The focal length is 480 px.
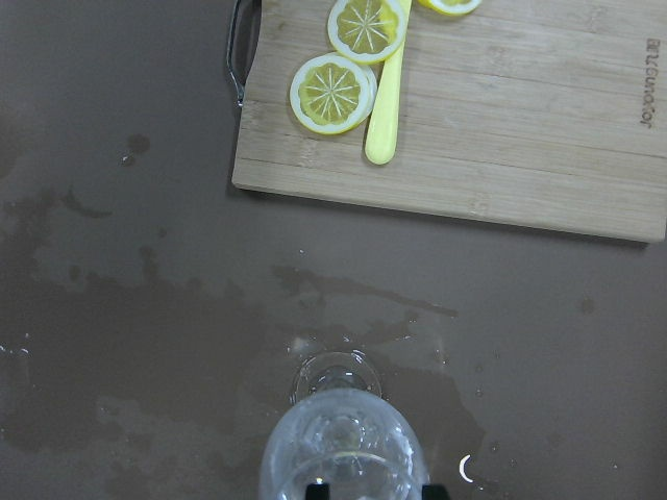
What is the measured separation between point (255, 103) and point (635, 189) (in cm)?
29.2

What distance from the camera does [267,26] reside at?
1.189ft

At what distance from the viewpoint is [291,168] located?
35.8 cm

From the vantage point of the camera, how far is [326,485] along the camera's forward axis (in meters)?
0.179

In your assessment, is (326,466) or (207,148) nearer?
(326,466)

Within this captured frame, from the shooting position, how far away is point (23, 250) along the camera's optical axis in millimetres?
368

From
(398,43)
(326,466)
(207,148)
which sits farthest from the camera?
(207,148)

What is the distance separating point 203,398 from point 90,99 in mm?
247

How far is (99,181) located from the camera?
0.371 metres

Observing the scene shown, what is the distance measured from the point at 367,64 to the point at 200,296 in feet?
0.703

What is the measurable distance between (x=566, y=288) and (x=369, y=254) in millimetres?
155

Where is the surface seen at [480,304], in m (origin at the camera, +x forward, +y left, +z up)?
(0.372, -0.113, -0.043)

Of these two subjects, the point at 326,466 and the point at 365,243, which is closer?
the point at 326,466

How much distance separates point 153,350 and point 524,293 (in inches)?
11.33

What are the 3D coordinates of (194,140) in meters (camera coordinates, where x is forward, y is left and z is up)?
(0.374, 0.109, 0.084)

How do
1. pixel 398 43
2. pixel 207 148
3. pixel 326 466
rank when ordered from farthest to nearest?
pixel 207 148 > pixel 398 43 > pixel 326 466

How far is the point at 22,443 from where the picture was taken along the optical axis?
361 mm

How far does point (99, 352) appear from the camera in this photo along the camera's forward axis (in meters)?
0.365

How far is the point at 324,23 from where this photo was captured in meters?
0.363

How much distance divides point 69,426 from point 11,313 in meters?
0.097

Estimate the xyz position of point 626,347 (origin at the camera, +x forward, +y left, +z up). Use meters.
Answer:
(0.373, -0.226, -0.077)

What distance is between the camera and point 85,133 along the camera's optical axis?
1.224 ft
